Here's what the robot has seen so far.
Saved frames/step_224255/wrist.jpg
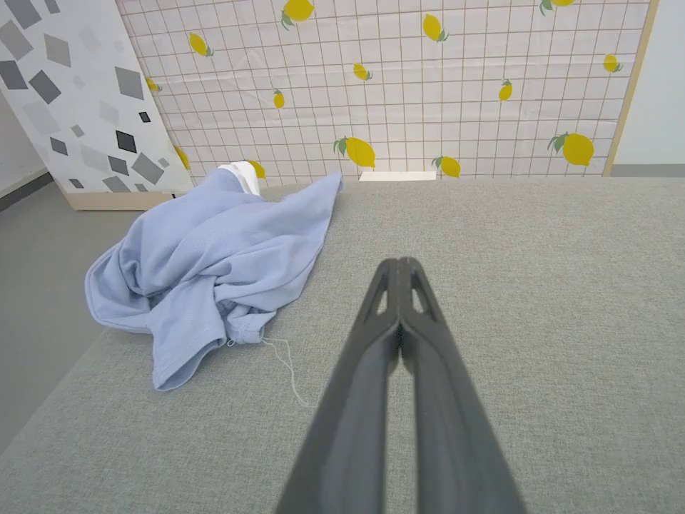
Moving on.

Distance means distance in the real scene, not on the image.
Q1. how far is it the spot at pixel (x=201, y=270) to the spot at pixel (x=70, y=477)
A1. 16.3cm

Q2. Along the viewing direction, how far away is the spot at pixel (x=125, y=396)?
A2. 28.6cm

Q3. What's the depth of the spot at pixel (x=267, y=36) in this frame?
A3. 84.4cm

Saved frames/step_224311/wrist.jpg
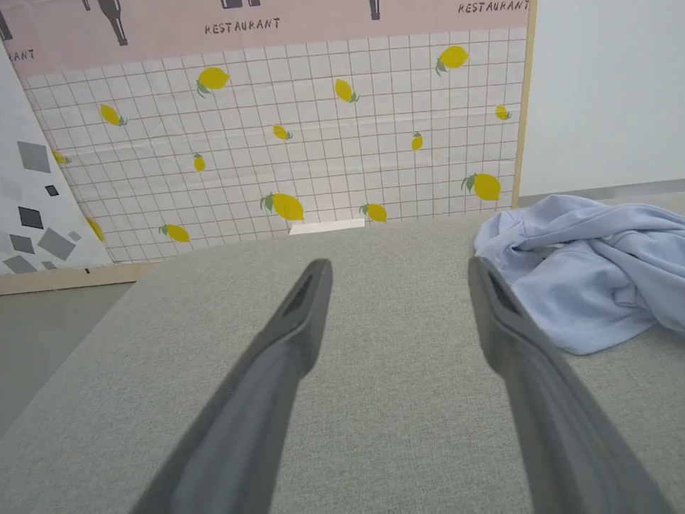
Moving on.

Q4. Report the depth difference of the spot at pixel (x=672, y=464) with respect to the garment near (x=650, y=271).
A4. -5.4cm

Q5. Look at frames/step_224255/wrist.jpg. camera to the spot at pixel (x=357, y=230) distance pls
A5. 38.9cm

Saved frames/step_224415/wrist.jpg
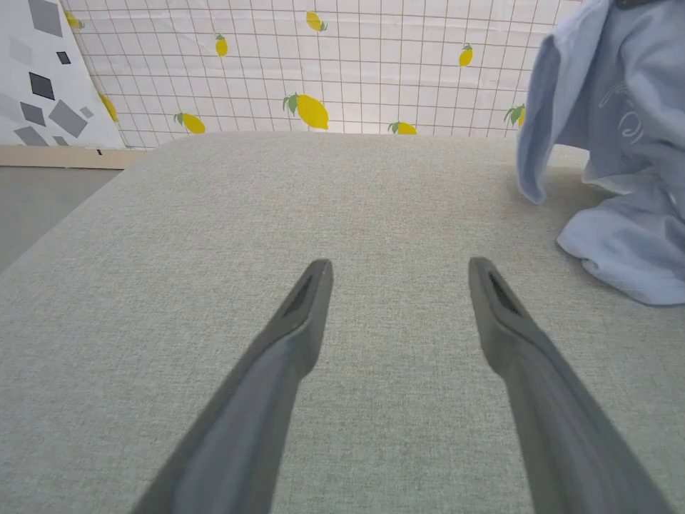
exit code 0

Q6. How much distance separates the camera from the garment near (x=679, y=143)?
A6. 18.9cm

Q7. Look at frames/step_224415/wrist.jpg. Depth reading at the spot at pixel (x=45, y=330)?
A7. 24.2cm

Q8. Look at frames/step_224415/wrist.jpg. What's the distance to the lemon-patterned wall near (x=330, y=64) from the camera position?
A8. 83.8cm

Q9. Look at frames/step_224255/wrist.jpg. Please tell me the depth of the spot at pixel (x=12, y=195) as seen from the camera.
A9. 156.9cm

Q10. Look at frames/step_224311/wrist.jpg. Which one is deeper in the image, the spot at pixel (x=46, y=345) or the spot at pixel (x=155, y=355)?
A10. the spot at pixel (x=46, y=345)

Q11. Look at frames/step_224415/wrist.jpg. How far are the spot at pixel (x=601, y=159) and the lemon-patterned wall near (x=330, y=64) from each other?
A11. 74.7cm

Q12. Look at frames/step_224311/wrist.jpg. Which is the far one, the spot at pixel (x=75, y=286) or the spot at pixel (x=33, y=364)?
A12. the spot at pixel (x=75, y=286)

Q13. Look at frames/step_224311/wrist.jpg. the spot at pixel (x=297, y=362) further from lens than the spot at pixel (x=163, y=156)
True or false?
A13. false

